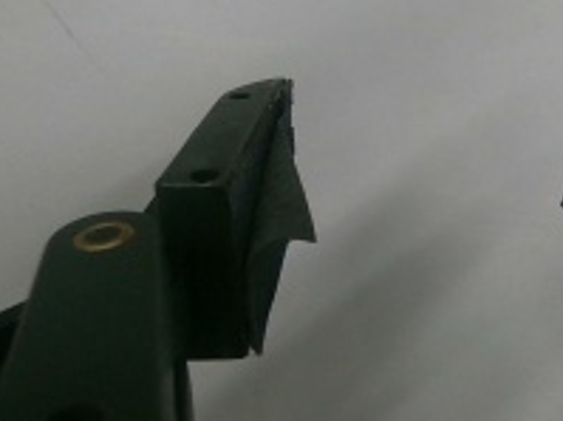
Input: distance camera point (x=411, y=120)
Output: Point (x=411, y=120) sits about 13.6 centimeters away.
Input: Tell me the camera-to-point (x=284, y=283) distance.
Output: I'd estimate 12.6 centimeters.
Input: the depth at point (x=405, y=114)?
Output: Close to 13.6 centimeters.
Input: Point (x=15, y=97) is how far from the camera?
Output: Estimated at 14.1 centimeters.
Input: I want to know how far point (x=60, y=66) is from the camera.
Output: 14.3 centimeters.
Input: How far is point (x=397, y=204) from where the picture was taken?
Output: Its depth is about 13.0 centimeters.
